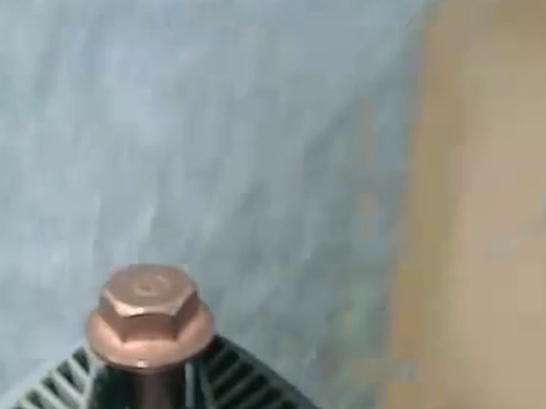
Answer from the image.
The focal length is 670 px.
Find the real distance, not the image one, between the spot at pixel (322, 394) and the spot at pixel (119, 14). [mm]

117 millimetres

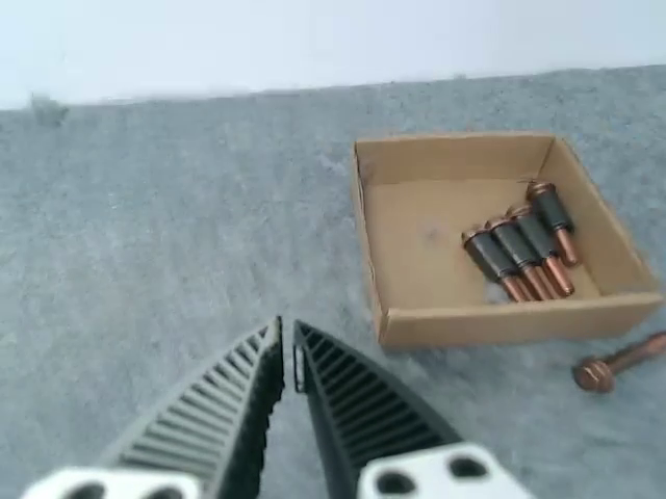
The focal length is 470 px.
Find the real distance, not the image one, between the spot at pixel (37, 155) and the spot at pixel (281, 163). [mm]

196 millimetres

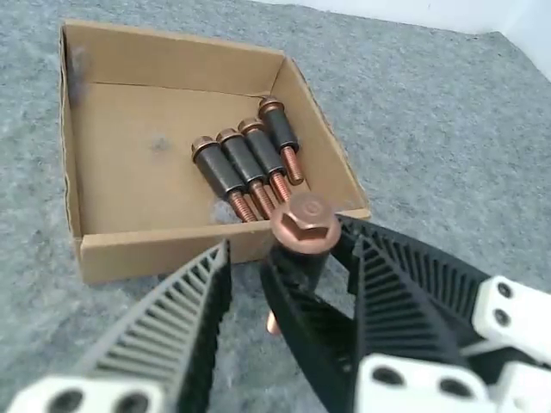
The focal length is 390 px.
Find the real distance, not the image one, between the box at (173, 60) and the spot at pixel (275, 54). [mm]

80 millimetres

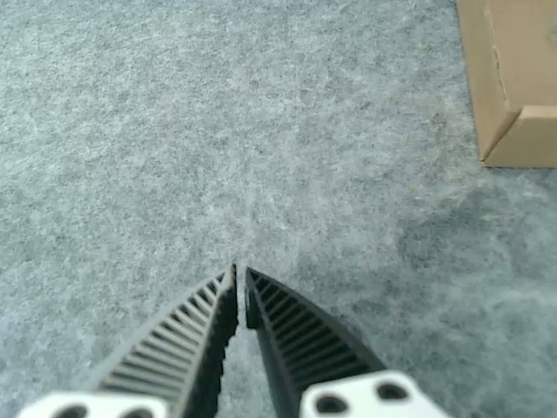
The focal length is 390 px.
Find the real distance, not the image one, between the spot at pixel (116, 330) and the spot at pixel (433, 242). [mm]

134 millimetres

